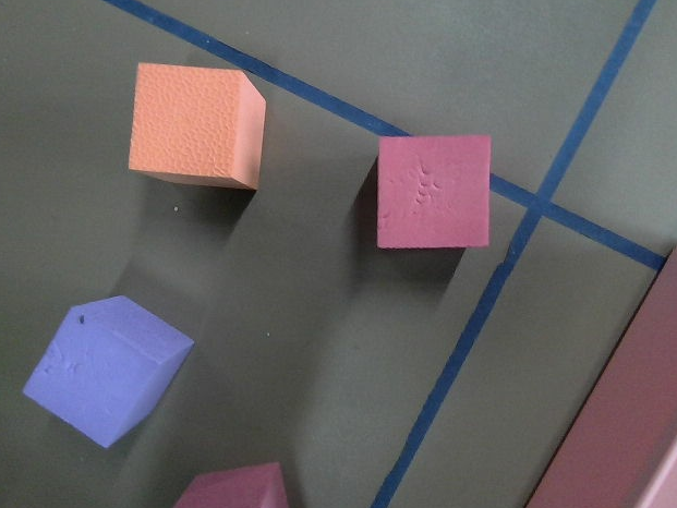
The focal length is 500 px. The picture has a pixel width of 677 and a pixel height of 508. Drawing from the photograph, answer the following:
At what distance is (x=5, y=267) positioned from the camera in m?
0.351

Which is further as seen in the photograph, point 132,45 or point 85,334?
point 132,45

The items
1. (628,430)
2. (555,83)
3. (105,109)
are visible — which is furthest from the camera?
(105,109)

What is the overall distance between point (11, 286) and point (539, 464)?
37.8cm

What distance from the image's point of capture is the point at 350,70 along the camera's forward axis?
1.086 ft

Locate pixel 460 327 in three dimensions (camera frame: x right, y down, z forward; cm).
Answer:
(8.0, 4.8, 33.1)

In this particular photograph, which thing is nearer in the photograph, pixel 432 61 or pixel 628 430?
pixel 628 430

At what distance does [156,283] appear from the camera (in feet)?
1.129

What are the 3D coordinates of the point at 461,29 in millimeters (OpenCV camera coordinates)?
(80, -145, 325)

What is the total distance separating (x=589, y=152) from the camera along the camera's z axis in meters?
0.322

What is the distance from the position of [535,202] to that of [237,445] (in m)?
0.256

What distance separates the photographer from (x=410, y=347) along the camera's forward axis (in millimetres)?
334

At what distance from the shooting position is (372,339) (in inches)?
13.20

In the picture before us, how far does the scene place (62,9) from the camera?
343 mm

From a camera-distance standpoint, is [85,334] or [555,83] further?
[555,83]

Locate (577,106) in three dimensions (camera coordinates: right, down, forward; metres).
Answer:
(0.153, -0.095, 0.322)

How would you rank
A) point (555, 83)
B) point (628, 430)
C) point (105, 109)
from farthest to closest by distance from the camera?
point (105, 109) > point (555, 83) > point (628, 430)

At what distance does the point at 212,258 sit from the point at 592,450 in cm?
26.2

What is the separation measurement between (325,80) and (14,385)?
0.301 m

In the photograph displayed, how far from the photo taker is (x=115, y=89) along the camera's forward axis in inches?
13.47

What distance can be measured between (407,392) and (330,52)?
231 millimetres

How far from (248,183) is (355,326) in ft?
0.382

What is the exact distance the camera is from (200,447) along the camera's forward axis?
346mm
